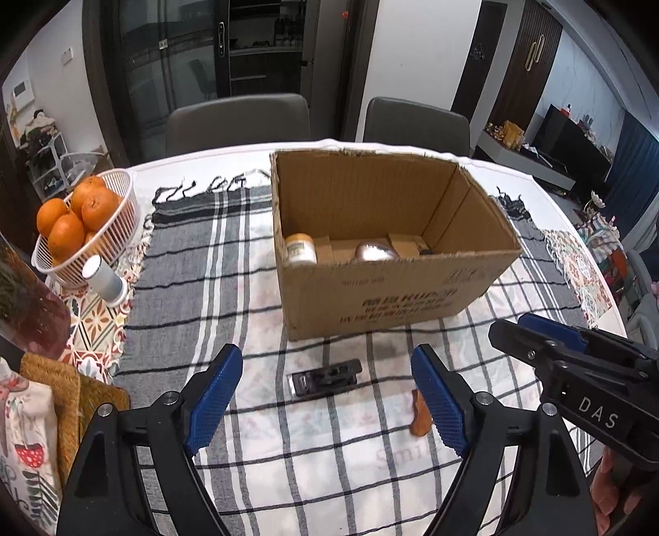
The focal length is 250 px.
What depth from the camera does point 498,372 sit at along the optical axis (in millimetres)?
278

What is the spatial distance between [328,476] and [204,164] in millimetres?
603

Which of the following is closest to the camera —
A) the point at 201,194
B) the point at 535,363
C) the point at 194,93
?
the point at 535,363

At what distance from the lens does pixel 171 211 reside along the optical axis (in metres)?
0.39

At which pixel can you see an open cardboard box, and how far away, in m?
[395, 289], 0.207 m

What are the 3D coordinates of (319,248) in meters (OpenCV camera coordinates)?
(-0.010, -0.043, 0.343)

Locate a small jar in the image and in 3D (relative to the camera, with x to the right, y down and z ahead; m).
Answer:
[300,247], at (-0.030, -0.039, 0.295)

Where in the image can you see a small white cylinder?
(103,280)

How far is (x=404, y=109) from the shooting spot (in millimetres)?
579

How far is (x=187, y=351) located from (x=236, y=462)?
5.52 inches

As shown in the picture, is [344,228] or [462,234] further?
[344,228]

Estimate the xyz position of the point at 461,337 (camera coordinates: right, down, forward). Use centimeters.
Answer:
(18.4, 7.8, 30.4)

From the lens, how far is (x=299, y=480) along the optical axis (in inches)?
7.81

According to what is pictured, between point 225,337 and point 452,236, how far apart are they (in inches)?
12.69

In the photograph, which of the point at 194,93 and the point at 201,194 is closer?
the point at 201,194

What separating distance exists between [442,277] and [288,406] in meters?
0.20

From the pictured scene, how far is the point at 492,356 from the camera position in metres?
0.29

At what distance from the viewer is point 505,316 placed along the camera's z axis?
33.0 centimetres

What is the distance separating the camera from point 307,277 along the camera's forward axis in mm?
171

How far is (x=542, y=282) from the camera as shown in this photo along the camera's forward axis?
38.1 cm
